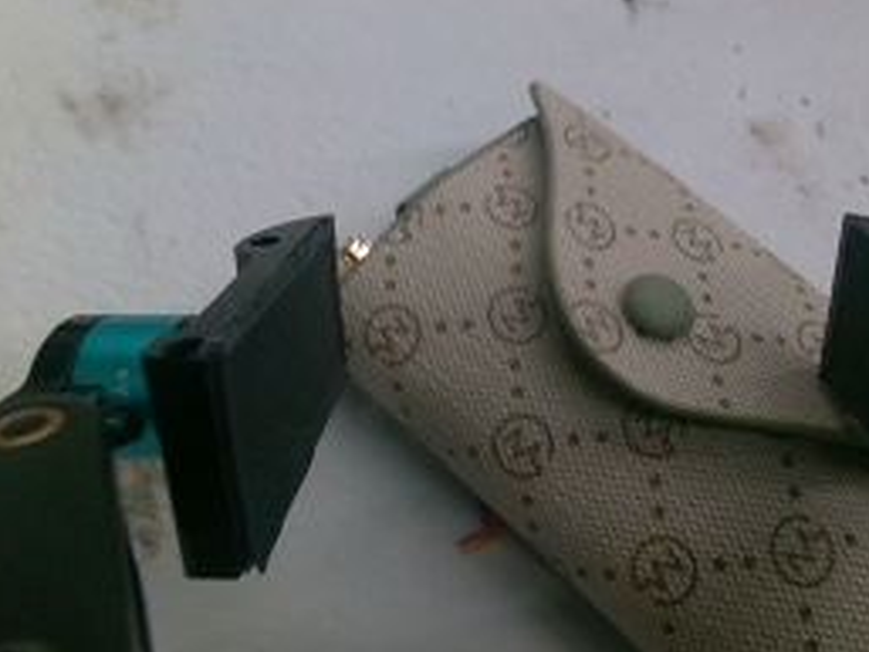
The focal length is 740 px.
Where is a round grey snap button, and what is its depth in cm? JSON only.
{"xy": [657, 305], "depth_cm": 10.4}
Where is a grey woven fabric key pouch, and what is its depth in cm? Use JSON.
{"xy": [644, 430], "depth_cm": 10.0}
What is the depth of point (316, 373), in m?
0.09
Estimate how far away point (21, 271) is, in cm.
12.4
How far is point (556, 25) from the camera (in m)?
0.18
